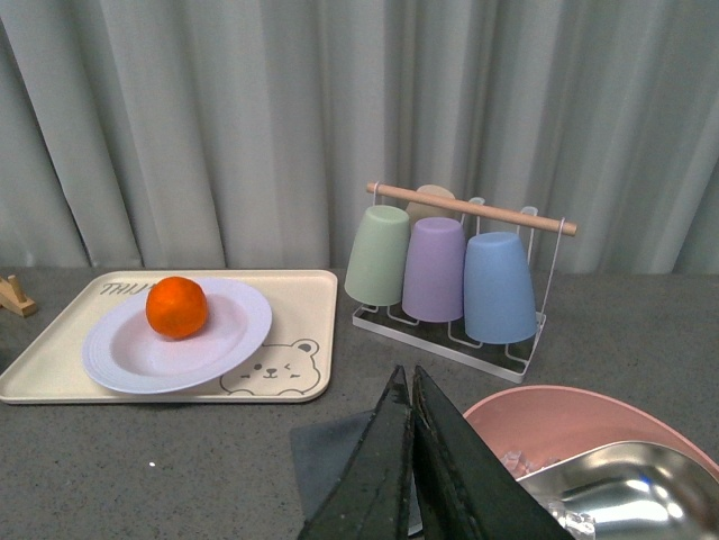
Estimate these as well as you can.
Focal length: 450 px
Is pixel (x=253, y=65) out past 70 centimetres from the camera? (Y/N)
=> N.
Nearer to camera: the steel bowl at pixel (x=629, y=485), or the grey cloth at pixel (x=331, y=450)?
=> steel bowl
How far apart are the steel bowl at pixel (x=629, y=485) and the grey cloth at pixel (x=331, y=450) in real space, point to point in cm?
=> 24.9
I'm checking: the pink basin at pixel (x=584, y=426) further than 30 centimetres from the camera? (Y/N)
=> Y.
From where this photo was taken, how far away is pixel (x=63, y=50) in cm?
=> 58.2
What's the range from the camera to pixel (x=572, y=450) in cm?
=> 38.3
